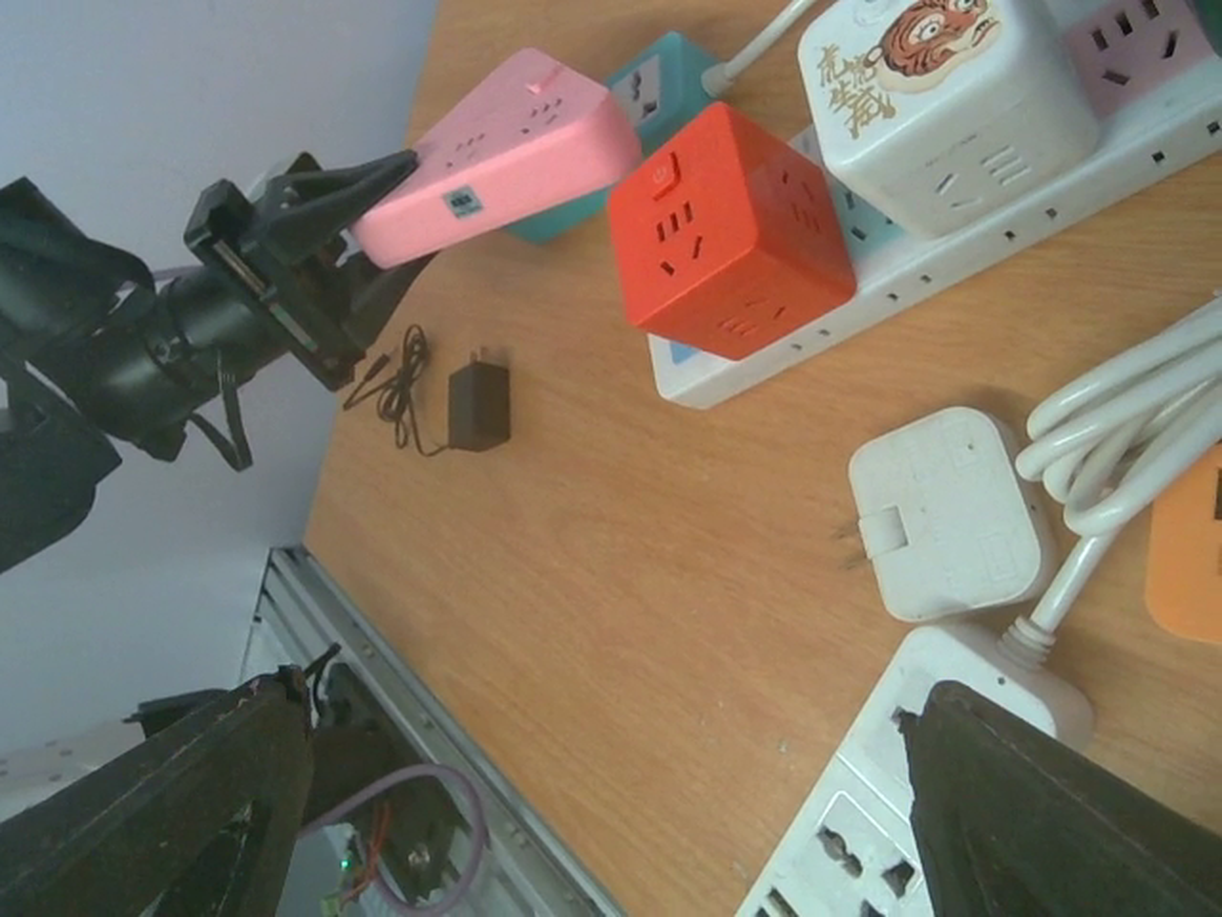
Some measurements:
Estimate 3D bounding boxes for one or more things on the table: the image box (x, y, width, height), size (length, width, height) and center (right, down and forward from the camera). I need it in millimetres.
1. orange plastic object: [609, 103, 246, 256]; [59, 57, 92]; [56, -73, 277] mm

